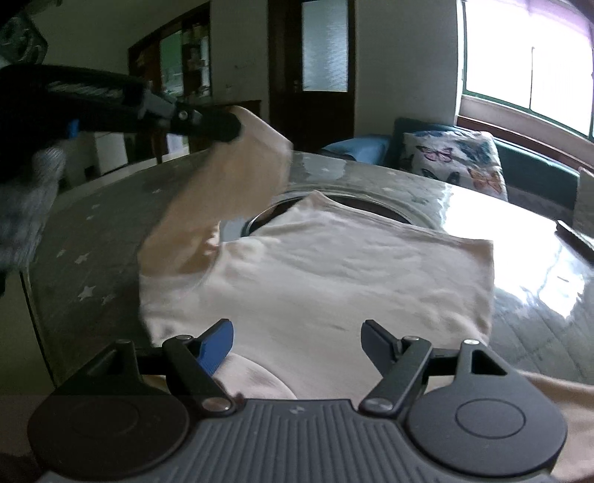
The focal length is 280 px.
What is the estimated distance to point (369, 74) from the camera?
1697mm

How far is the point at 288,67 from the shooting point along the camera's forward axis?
7.236ft

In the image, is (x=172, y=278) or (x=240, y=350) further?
(x=172, y=278)

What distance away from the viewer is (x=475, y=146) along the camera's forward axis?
1.28 m

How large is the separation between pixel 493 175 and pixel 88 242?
174.9 cm

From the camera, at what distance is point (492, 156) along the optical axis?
48.83 inches

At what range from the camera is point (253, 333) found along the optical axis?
20.8 centimetres

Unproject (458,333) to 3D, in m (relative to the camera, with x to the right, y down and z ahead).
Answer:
(0.134, 0.062, 0.195)

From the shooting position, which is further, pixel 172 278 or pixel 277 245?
pixel 277 245

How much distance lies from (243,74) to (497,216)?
106.05 inches

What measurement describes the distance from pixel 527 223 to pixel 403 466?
1.849 ft

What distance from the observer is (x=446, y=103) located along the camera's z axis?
149.5cm

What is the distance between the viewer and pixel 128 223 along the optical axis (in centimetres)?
38.9

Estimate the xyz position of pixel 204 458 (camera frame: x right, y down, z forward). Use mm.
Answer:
(-17, 38, 40)

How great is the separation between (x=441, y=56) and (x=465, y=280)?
1943 mm

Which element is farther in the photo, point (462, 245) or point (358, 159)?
point (358, 159)

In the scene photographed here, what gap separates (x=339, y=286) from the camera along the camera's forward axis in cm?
26.0

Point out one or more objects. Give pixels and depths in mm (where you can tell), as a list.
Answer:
- sleeve (230, 186)
- butterfly cushion (457, 164): 1291 mm
- round inset (371, 208): 414 mm
- cream T-shirt (334, 268): 286 mm
- table (93, 238): 353 mm
